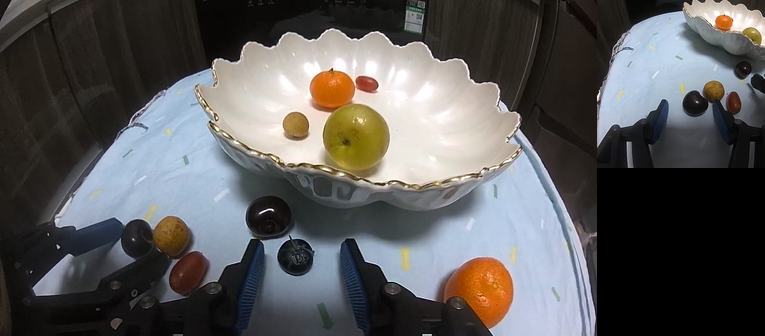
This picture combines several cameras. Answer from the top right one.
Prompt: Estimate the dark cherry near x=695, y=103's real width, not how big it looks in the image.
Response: ~2.9 centimeters.

